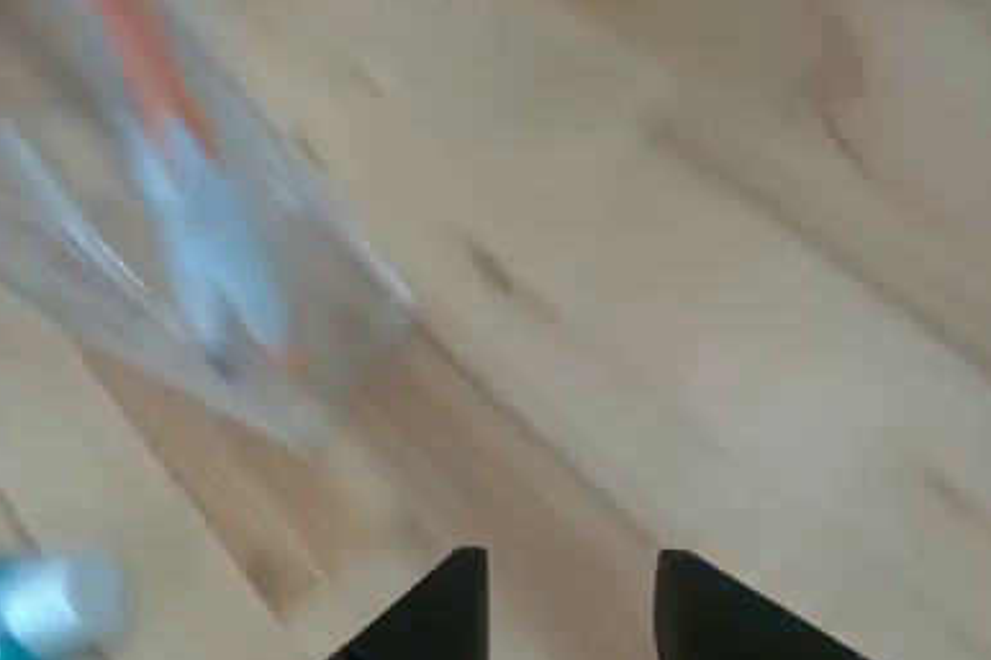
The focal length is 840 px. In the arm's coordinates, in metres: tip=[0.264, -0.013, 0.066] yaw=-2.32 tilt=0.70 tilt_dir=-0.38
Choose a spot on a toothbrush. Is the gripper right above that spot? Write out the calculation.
Toothbrush: pixel (222, 273)
Where the gripper would land: (648, 626)
Gap right in the picture ≈ -0.119 m
Gap up in the picture ≈ 0.103 m
Picture right, in the arm's axes = (cos(yaw), sin(yaw)) = (cos(-2.32), sin(-2.32)) = (-0.681, -0.732)
Picture up, in the arm's axes = (-sin(yaw), cos(yaw)) = (0.732, -0.681)
Move = gap right * picture right + gap up * picture up = -0.119 * (-0.681, -0.732) + 0.103 * (0.732, -0.681) = (0.156, 0.017) m
Target = tip + move = (0.264, -0.013) + (0.156, 0.017) = (0.420, 0.004) m
Length of the move = sqrt(0.156^2 + 0.017^2) = 0.157 m
Lined up (within 0.02 m)? 0.157 >= 0.02, so no
